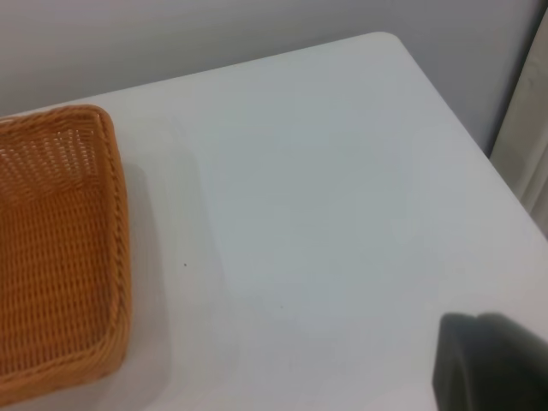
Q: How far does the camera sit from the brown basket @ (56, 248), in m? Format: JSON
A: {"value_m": 0.484}
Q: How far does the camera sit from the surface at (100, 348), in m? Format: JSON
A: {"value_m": 0.361}
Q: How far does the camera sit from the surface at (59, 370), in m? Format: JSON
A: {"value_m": 0.349}
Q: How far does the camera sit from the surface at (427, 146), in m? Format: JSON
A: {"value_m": 0.527}
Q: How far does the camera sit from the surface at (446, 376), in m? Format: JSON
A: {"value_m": 0.118}
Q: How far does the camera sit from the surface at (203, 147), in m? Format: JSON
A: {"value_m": 0.551}
